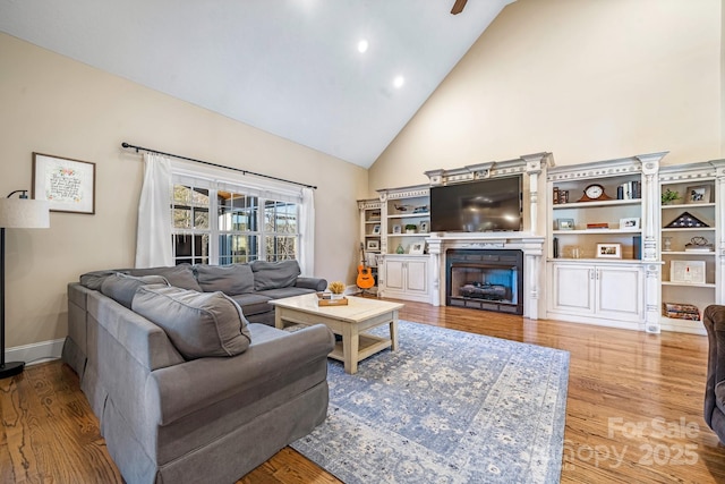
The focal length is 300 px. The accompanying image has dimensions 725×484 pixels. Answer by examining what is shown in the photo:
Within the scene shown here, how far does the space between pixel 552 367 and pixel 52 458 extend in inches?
133

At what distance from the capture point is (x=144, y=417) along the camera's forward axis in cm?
119

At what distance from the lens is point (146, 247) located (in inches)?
131

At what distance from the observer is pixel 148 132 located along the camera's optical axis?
3.43 m

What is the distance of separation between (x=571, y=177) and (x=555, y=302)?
69.2 inches

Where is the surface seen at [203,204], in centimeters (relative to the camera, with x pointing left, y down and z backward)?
(213, -50, -402)

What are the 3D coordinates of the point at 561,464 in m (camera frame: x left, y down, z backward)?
(-0.98, 1.09, -1.48)

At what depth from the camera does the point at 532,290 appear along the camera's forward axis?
4.31 meters

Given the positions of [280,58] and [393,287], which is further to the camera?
[393,287]

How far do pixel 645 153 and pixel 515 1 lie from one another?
127 inches

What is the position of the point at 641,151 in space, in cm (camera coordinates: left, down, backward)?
(-371, -120, -400)

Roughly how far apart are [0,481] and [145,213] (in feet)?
8.21

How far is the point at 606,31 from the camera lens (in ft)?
14.0

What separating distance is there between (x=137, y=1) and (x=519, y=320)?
18.4 feet

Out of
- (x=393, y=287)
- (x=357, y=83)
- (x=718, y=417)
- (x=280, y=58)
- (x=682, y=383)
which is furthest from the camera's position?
(x=393, y=287)

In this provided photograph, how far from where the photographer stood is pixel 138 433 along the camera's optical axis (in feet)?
4.07

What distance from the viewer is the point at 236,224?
14.5 feet

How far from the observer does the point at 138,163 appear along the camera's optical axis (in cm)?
334

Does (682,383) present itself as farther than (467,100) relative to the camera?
No

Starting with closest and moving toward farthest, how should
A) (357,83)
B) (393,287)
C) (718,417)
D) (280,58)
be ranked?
(718,417) < (280,58) < (357,83) < (393,287)

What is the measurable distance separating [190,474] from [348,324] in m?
1.41

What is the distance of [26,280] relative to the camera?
8.79 feet

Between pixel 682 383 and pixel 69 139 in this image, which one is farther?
pixel 69 139
